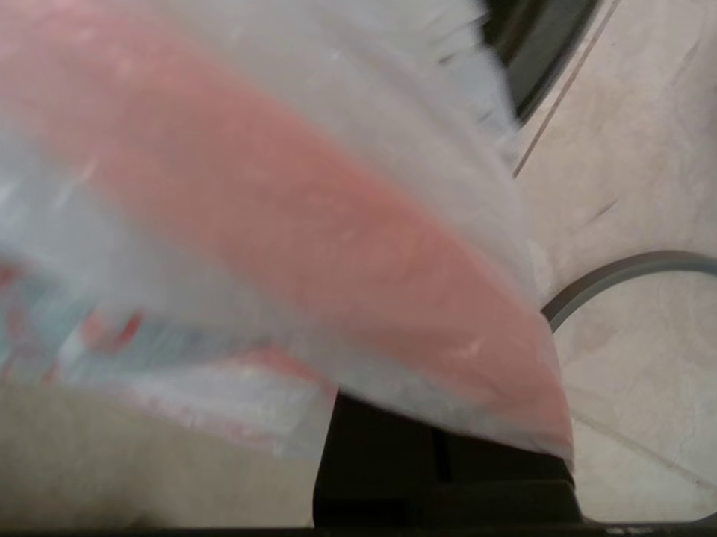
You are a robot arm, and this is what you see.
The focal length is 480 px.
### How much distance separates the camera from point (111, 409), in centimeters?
40.8cm or so.

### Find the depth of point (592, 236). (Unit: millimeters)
Somewhere near 362mm.

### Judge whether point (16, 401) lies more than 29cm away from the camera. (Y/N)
Y

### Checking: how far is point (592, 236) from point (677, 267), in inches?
Around 2.7in, point to point.

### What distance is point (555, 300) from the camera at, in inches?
That's 14.7in.

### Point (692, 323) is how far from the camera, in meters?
Maybe 0.370m.

